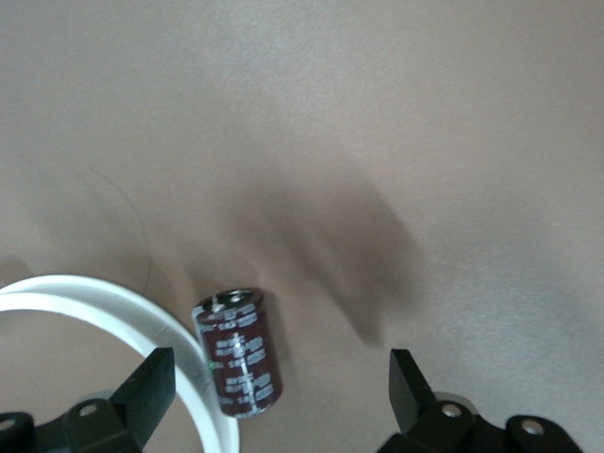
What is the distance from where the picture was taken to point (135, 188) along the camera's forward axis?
0.164 m

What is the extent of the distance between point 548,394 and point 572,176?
96 millimetres

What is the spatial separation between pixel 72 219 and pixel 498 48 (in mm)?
195

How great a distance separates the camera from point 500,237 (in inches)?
5.83

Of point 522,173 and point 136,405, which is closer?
point 136,405

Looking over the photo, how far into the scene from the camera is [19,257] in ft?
0.588

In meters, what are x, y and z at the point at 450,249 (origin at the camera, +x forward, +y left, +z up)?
(0.152, -0.060, -0.008)

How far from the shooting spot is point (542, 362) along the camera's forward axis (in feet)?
0.515

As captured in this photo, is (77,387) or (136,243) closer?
(136,243)

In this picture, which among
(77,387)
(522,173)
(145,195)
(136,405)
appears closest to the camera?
(136,405)

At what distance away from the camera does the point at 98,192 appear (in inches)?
6.55

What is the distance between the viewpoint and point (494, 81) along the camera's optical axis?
5.36 inches

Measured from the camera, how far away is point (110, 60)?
6.01 inches

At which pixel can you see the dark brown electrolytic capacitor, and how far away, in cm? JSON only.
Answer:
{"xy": [237, 352], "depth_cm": 14.2}

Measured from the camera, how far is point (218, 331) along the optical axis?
142mm

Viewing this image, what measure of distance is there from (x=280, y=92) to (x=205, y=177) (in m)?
0.048

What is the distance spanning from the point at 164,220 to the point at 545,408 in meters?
0.190

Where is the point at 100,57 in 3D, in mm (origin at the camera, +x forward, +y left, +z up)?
(153, 86, 73)
